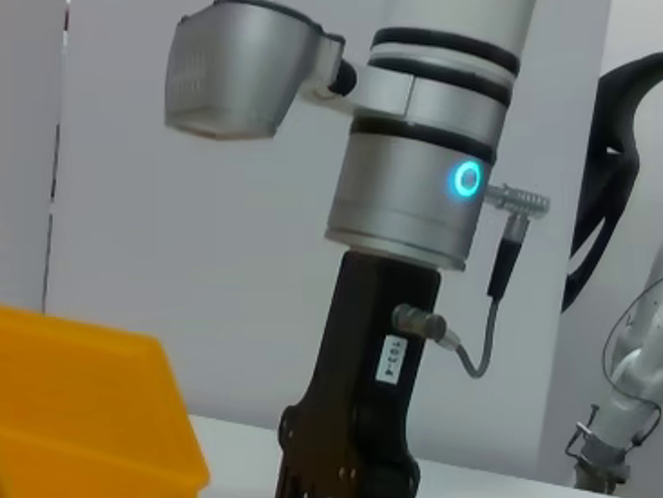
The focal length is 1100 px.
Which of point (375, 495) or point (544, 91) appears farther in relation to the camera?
point (544, 91)

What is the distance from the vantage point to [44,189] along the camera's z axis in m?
0.862

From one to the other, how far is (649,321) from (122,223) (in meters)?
1.295

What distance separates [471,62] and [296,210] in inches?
17.17

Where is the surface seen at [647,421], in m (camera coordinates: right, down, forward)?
(0.538, 0.297, 1.946)

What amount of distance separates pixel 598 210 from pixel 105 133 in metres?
1.452

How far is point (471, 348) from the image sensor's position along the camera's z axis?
2.719ft

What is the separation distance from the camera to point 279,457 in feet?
2.492

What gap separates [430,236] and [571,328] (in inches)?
85.33

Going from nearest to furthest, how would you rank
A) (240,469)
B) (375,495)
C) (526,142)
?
(375,495) → (240,469) → (526,142)

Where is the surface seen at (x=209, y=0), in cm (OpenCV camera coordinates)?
(-9.2, -18.7, 83.9)

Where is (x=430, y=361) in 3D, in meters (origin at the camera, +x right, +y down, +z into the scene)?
(0.074, 0.085, 0.836)

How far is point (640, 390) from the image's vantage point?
1913mm

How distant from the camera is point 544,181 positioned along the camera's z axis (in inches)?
31.96

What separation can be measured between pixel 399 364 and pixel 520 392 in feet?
1.394

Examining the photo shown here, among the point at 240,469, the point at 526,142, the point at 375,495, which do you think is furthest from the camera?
the point at 526,142

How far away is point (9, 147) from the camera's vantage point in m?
0.852

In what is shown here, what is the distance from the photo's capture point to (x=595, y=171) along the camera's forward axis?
2.112 metres

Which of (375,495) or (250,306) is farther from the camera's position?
(250,306)

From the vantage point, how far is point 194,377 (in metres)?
0.867

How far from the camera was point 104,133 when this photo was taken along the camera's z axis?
0.863m

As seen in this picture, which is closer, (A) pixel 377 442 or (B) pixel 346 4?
(A) pixel 377 442

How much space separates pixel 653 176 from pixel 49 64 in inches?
71.82
